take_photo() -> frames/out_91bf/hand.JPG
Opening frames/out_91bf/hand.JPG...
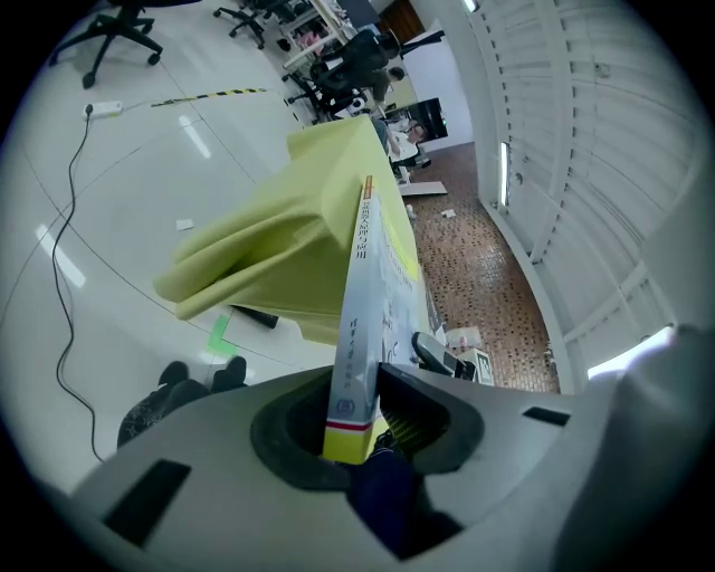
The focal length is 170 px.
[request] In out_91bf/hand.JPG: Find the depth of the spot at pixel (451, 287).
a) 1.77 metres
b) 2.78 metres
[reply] b
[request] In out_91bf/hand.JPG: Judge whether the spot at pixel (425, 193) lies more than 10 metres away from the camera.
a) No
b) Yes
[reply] a
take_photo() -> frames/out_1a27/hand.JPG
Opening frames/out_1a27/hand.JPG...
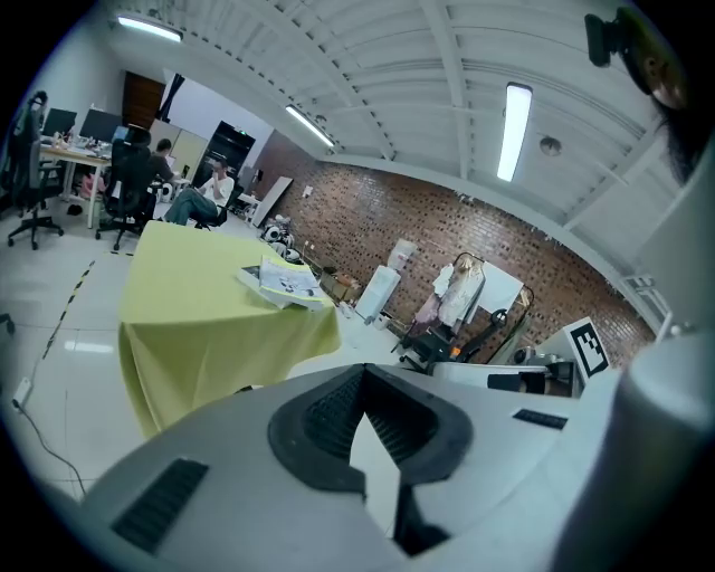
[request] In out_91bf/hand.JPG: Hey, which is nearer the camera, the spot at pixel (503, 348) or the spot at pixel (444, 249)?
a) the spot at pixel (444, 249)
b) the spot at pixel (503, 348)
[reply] b
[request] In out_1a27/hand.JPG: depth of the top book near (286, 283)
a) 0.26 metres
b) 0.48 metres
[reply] b
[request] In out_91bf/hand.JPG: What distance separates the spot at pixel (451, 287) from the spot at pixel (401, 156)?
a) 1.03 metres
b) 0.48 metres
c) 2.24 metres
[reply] c
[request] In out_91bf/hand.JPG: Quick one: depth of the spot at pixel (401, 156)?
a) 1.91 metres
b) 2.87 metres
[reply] a
